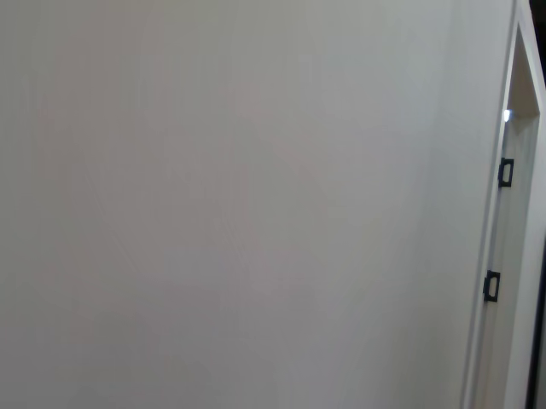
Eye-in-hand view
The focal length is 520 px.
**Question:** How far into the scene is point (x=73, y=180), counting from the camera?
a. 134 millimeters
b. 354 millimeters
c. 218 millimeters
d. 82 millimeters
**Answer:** b

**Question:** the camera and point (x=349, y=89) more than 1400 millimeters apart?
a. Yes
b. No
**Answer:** b

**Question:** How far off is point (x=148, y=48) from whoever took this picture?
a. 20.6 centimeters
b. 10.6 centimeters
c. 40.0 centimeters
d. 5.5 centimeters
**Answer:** c

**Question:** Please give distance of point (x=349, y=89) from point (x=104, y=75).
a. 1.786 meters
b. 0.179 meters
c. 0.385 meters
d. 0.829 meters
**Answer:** c

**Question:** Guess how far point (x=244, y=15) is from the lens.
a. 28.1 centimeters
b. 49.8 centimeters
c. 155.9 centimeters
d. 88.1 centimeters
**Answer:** b

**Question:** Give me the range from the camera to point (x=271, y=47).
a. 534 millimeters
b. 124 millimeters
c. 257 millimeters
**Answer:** a

